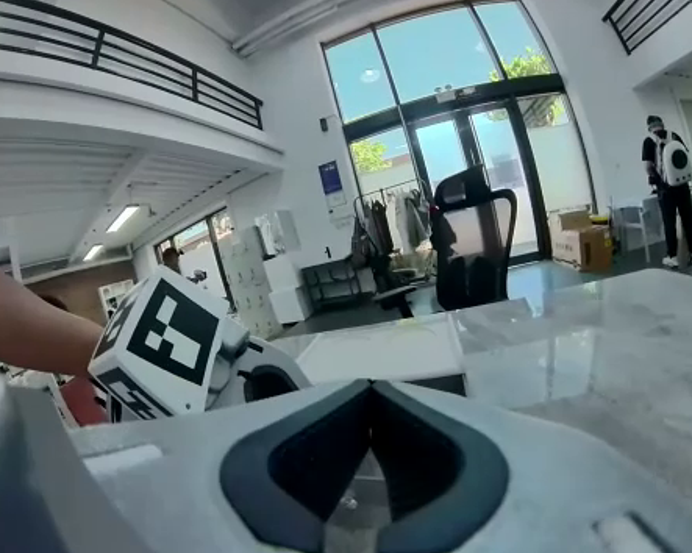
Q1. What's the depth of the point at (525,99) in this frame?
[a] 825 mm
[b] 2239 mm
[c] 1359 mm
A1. [b] 2239 mm

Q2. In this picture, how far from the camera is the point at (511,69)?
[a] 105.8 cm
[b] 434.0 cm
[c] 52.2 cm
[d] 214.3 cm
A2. [d] 214.3 cm

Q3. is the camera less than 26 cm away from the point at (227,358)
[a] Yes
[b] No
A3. [a] Yes

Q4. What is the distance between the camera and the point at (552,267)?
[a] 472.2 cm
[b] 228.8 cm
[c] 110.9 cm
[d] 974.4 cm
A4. [b] 228.8 cm

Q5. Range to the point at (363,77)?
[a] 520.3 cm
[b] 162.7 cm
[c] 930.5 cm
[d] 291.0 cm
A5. [d] 291.0 cm

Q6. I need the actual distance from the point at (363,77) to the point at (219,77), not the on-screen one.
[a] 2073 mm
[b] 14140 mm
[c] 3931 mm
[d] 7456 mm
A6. [a] 2073 mm

